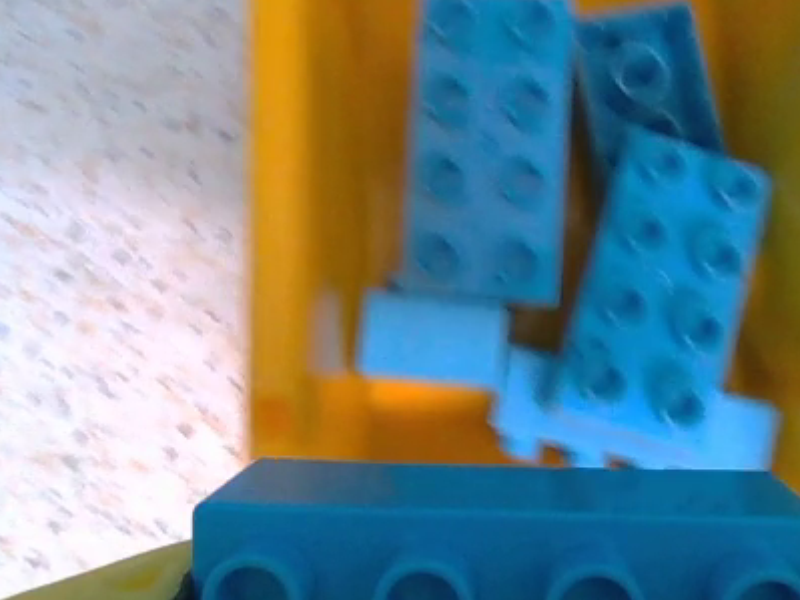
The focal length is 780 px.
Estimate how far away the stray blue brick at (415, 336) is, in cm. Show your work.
True size: about 3.2 cm
Endpoints: (362, 331), (505, 347)
Size in pixels = sqrt((505 - 362)^2 + (347 - 331)^2) = 144 px
Distance from the camera = focal length * true size / size in pixels = 780 * 3.2 / 144 = 17.3 cm
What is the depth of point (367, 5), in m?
0.210
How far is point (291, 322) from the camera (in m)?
0.130
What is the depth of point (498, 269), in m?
0.160
